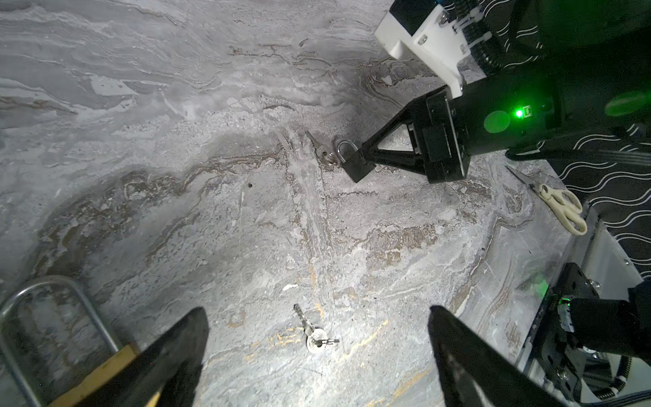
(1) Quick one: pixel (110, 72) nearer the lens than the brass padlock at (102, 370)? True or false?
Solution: false
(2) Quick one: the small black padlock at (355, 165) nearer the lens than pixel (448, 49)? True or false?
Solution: false
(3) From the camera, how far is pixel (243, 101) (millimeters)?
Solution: Seen from the camera, pixel (243, 101) lies at a depth of 265 millimeters.
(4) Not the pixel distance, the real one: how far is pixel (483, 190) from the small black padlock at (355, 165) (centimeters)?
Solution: Pixel (483, 190) and the small black padlock at (355, 165) sit about 24.4 centimeters from each other.
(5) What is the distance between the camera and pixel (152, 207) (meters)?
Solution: From where the picture was taken, pixel (152, 207) is about 0.199 meters away.
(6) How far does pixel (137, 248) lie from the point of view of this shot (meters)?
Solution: From the lens, pixel (137, 248) is about 0.186 meters away.
